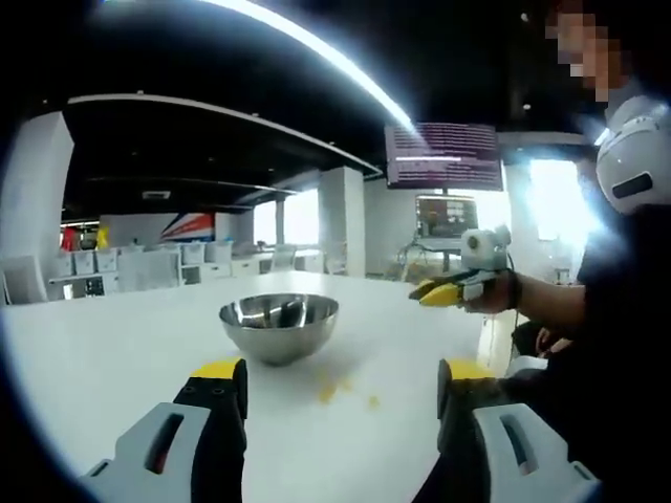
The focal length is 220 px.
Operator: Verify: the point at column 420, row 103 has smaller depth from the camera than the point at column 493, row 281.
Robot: no
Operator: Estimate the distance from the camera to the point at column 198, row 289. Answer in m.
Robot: 0.85
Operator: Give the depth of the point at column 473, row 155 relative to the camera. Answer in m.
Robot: 0.86
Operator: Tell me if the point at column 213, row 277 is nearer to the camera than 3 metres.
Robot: yes
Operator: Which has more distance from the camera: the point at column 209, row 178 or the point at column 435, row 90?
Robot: point at column 209, row 178
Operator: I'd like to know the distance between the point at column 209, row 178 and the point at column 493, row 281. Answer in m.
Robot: 5.64
